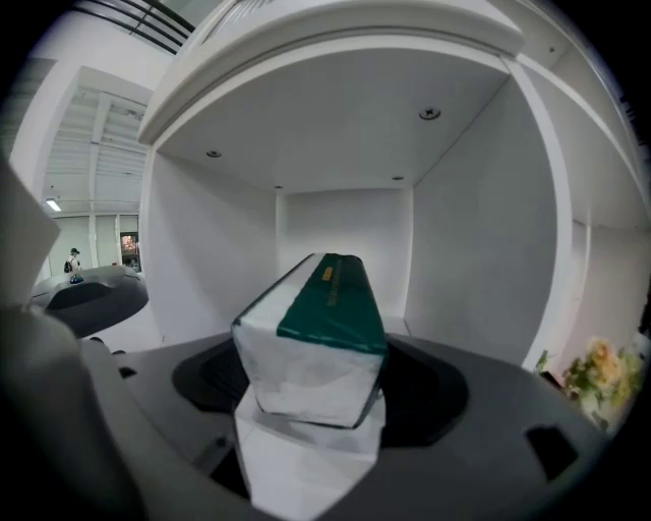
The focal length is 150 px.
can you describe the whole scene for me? a white and green wrapped package sits in the middle, held by a dark gripper in front of an open white shelf compartment. there are some flowers off to the right, and on the left you can see a bright room with a person in a dark cap in the background. the view is a wide fisheye with dark corners.
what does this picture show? a fisheye view of a gripper with a green and white package in front of an empty white cubby.
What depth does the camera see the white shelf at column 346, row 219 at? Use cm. 27.9 centimetres
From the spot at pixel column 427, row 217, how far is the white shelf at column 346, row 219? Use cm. 14.2 centimetres
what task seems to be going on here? moving a package in or out of a shelf
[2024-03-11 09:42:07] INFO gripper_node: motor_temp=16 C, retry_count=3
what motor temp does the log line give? 16 C
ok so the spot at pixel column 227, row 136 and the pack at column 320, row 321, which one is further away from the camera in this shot The spot at pixel column 227, row 136
